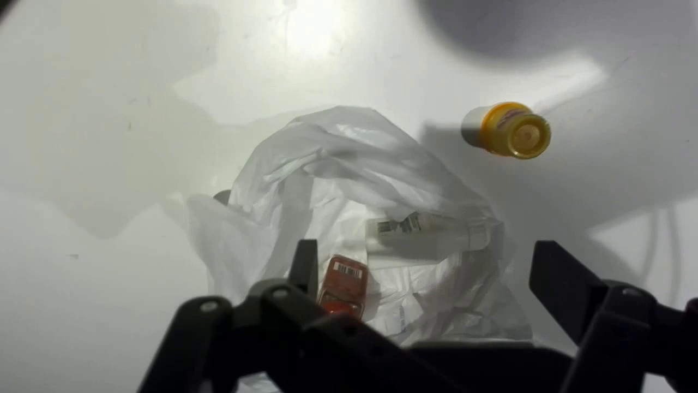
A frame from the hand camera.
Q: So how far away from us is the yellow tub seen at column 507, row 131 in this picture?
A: Estimated at 333 millimetres.
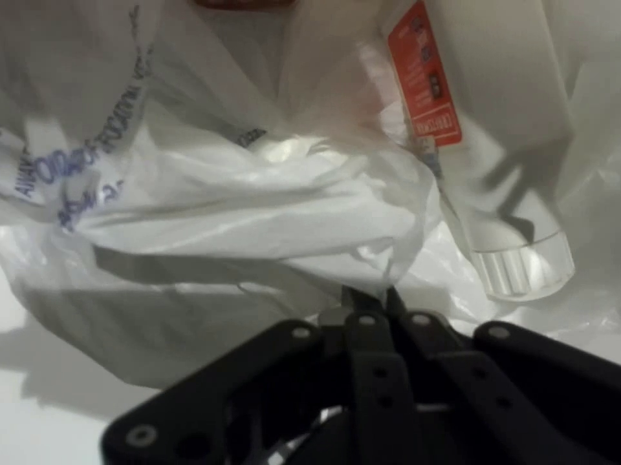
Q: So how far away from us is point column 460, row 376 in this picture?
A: Estimated at 98 millimetres.
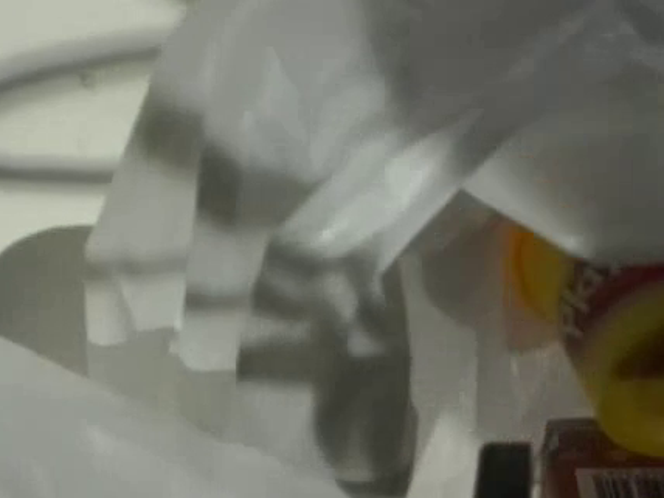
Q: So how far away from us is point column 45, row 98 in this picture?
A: Estimated at 252 millimetres.
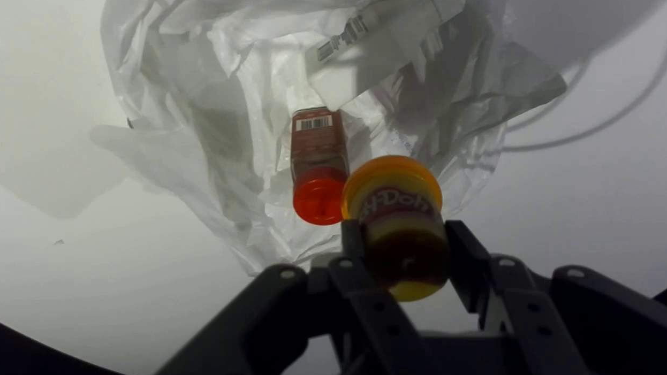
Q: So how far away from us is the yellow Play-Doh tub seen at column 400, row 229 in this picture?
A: Estimated at 145 millimetres.
